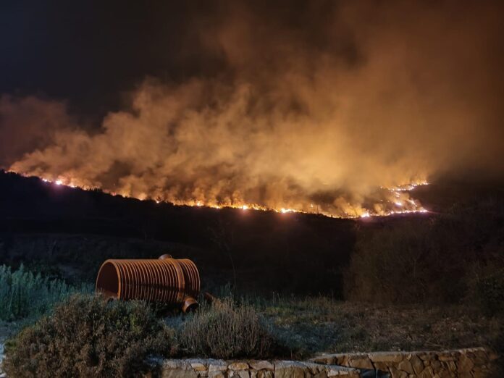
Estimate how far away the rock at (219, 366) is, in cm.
588.3
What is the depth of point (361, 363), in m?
6.559
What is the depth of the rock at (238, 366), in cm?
592.2
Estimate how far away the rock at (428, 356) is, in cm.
688.7
